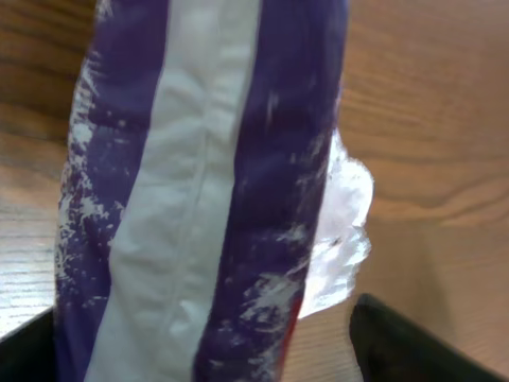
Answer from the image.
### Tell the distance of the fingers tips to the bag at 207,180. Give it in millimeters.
That's about 45 millimeters.

